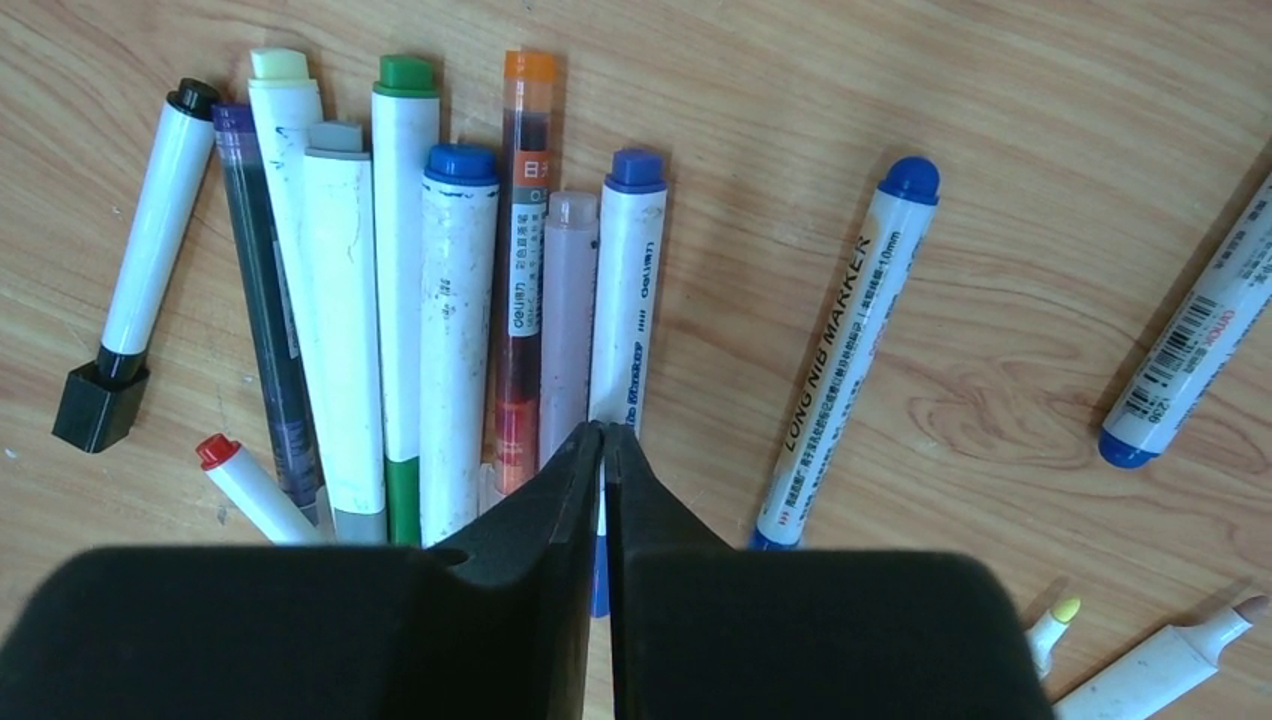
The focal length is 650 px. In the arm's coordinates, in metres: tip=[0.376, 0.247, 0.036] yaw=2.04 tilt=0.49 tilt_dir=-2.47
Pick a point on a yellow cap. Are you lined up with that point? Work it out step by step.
Yellow cap: pixel (1067, 608)
Spot straight below the gripper: (612, 415)
Gap right in the picture ~ 0.117 m
Gap up in the picture ~ -0.046 m
Picture right, in the arm's axes = (cos(yaw), sin(yaw)) = (cos(2.04), sin(2.04)) = (-0.452, 0.892)
Picture up, in the arm's axes = (-sin(yaw), cos(yaw)) = (-0.892, -0.452)
Move = gap right * picture right + gap up * picture up = 0.117 * (-0.452, 0.892) + (-0.046) * (-0.892, -0.452) = (-0.012, 0.125) m
New position = tip + move = (0.376, 0.247) + (-0.012, 0.125) = (0.364, 0.372) m
Length of the move = sqrt((-0.012)**2 + 0.125**2) = 0.126 m
Lined up (within 0.02 m)? 0.126 >= 0.02, so no
